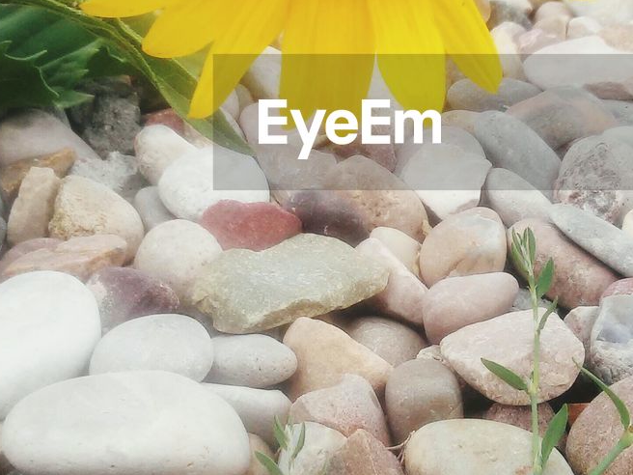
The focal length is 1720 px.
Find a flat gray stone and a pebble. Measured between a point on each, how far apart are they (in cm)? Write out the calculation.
Flat gray stone: at (286, 283), depth ≈ 33.7 cm
Pebble: at (128, 432), depth ≈ 29.0 cm
Gap in the image plane ≈ 3.3 cm
Depth gap = 33.7 - 29.0 = 4.7 cm
Straight-line distance = √(gap in the image plane² + depth gap²) = √(3.3² + 4.7²) = 5.7 cm
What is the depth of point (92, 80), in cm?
43.6
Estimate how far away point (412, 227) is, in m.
0.374
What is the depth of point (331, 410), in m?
0.317
